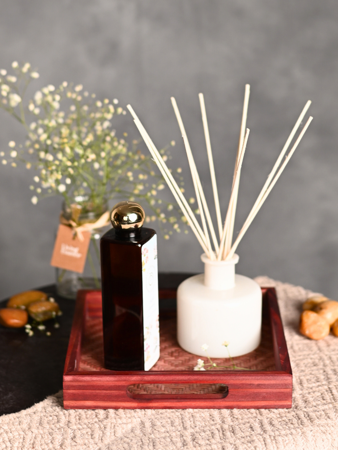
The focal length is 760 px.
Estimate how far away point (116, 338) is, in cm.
70.9
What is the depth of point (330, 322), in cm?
83.7
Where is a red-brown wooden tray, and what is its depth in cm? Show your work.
Position in the image: (175, 367)
Endpoints: (65, 363), (290, 371)
Apparent size = sqrt((290 - 65)^2 + (371 - 363)^2) = 225 px
Real size: about 20.6 cm
Depth = focal length * real size / apparent size = 760 * 20.6 / 225 = 69.6 cm
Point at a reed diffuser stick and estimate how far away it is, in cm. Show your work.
Position in the image: (239, 149)
Endpoints: (226, 253), (247, 84)
Apparent size = sqrt((247 - 226)^2 + (253 - 84)^2) = 170 px
Real size: about 16.7 cm
Depth = focal length * real size / apparent size = 760 * 16.7 / 170 = 74.7 cm
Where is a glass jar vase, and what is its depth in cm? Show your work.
Position in the image: (92, 260)
Endpoints: (74, 298), (87, 196)
Apparent size = sqrt((87 - 74)^2 + (298 - 196)^2) = 103 px
Real size: about 13.3 cm
Depth = focal length * real size / apparent size = 760 * 13.3 / 103 = 98.1 cm
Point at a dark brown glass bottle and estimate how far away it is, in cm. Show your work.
Position in the image: (130, 290)
Endpoints: (127, 201), (131, 369)
Apparent size = sqrt((131 - 127)^2 + (369 - 201)^2) = 168 px
Real size: about 15.5 cm
Depth = focal length * real size / apparent size = 760 * 15.5 / 168 = 70.1 cm
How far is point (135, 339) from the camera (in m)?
0.706
